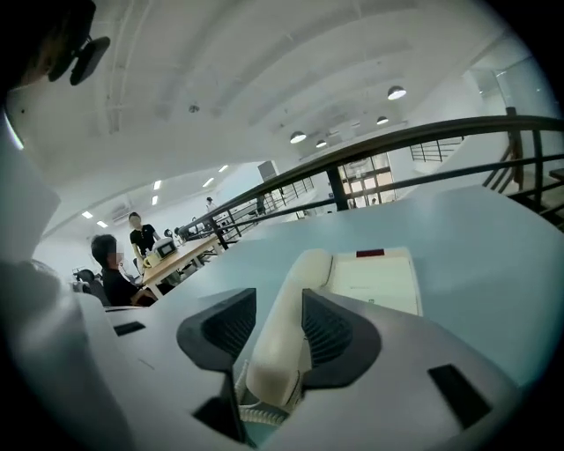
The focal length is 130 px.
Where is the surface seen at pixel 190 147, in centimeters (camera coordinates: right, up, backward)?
(-230.6, 194.0, -273.3)

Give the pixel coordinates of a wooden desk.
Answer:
[180,252]

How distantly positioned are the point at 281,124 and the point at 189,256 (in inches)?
223.03

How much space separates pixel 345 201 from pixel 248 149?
185.81 inches

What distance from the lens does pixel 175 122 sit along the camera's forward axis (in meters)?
2.244

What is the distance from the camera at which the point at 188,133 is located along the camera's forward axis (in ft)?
8.471

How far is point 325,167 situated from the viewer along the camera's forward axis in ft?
2.059

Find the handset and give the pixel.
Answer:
(291, 326)

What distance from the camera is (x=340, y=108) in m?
4.084

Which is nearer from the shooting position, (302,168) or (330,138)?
(302,168)

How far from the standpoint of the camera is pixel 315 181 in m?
7.587

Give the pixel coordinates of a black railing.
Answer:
(414, 136)

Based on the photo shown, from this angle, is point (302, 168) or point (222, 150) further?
point (222, 150)

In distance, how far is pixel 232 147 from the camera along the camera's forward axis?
3759mm

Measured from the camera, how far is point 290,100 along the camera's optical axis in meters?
3.420

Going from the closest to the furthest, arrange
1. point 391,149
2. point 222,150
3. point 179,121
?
point 391,149, point 179,121, point 222,150

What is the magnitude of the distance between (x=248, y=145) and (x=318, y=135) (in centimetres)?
357.9

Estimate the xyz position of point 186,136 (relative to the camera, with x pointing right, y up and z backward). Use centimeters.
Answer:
(-239.1, 220.7, -256.8)

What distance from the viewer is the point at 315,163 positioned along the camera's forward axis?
2.076 ft

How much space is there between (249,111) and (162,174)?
3191 mm
